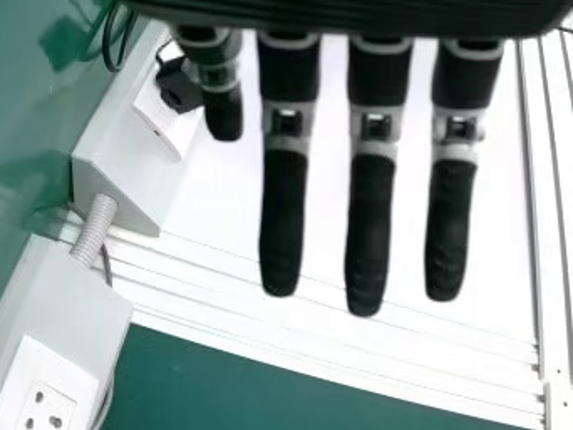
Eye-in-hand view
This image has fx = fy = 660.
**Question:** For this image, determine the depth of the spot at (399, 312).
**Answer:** 54.2 centimeters

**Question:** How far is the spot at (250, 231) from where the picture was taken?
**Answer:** 54.8 centimeters

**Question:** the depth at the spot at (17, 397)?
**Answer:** 34.9 centimeters

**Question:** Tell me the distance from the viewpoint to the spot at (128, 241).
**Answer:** 50.1 centimeters

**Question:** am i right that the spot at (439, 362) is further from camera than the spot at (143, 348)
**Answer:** Yes

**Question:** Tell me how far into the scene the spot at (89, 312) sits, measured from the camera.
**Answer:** 41.5 centimeters

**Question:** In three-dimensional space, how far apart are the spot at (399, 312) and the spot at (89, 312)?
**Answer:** 25.5 centimeters

